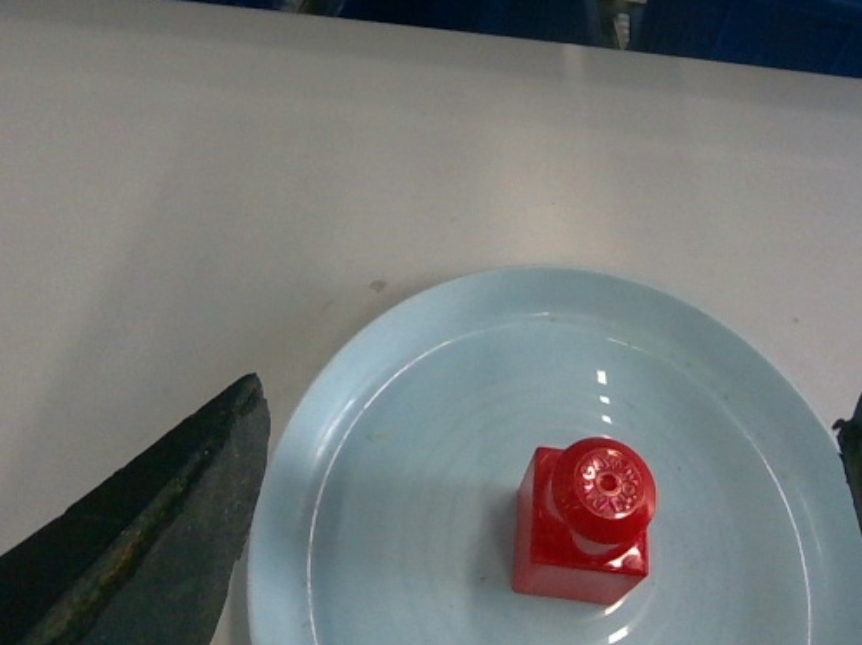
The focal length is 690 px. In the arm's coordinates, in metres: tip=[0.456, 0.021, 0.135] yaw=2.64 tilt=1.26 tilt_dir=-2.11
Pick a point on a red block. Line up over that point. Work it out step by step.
Red block: at (592, 526)
Going straight down, the gripper lands at: (478, 618)
Error right in the image ≈ 0.022 m
Error up in the image ≈ 0.009 m
Image right, in the arm's axes = (cos(yaw), sin(yaw)) = (cos(2.64), sin(2.64)) = (-0.877, 0.481)
Image up, in the arm's axes = (-sin(yaw), cos(yaw)) = (-0.481, -0.877)
Move = error right * image right + error up * image up = 0.022 * (-0.877, 0.481) + 0.009 * (-0.481, -0.877) = (-0.024, 0.003) m
Target = tip + move = (0.456, 0.021) + (-0.024, 0.003) = (0.432, 0.024) m
Length of the move = sqrt((-0.024)^2 + 0.003^2) = 0.024 m
Lined up before moving (within 0.02 m)? 0.024 >= 0.02, so no
